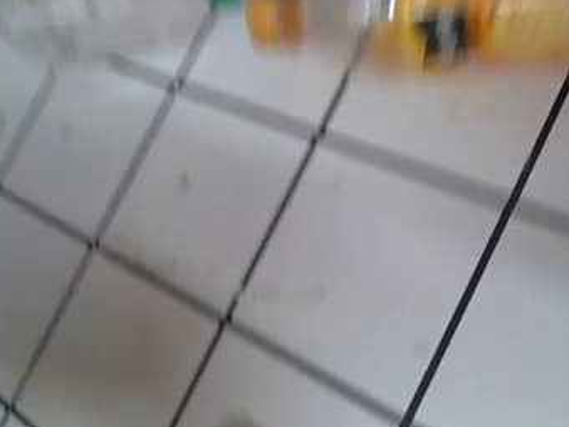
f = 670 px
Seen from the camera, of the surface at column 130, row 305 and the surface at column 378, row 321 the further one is the surface at column 130, row 305.
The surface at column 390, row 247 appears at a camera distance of 0.290 m.
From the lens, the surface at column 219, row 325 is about 0.318 m away.
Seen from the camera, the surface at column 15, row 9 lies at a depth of 0.359 m.
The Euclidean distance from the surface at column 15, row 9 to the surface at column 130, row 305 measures 0.167 m.
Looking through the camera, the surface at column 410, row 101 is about 0.308 m away.
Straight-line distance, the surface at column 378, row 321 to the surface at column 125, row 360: 0.136 m.
